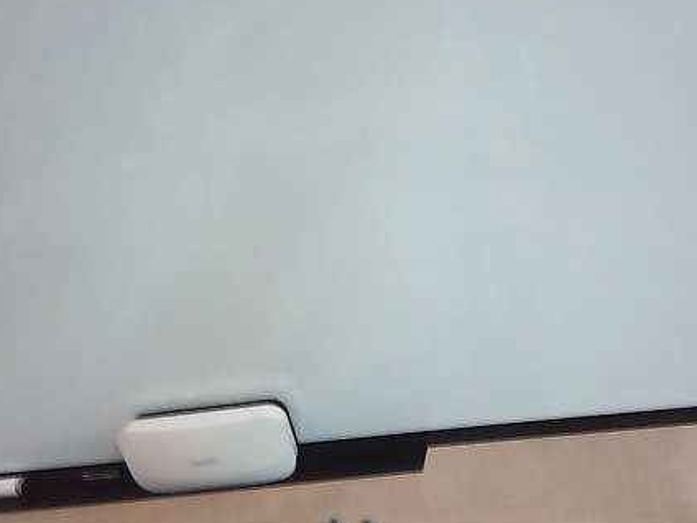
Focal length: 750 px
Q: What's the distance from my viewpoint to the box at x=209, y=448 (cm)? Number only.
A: 56.6
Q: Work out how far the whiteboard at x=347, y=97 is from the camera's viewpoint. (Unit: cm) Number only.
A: 45.2
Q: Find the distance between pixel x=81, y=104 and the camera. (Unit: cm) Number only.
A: 48.2
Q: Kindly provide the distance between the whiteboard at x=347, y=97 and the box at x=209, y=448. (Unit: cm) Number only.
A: 28.0
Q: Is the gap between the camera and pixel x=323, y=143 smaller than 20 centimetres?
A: no
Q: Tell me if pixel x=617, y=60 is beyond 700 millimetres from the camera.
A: no
